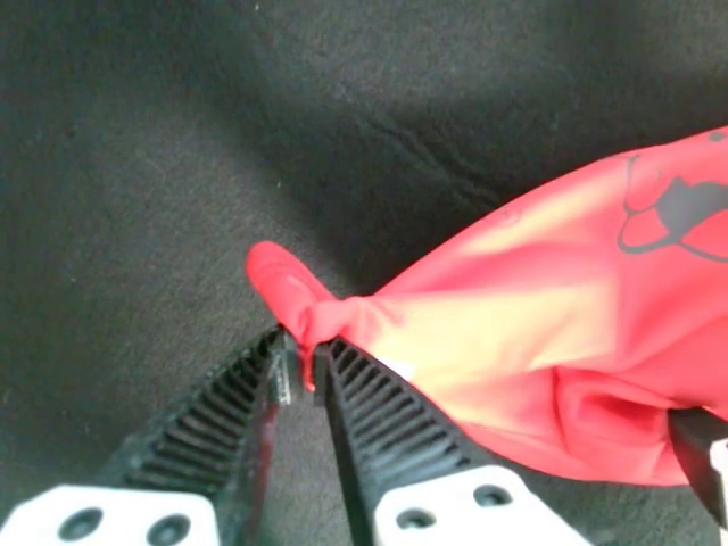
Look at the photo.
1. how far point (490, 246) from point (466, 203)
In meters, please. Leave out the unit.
0.028
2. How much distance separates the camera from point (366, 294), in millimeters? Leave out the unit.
180
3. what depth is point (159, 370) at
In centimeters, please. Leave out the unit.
19.8
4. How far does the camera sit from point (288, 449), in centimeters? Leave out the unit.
18.6
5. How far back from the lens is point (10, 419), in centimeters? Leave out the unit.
21.1
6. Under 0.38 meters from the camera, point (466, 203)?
yes
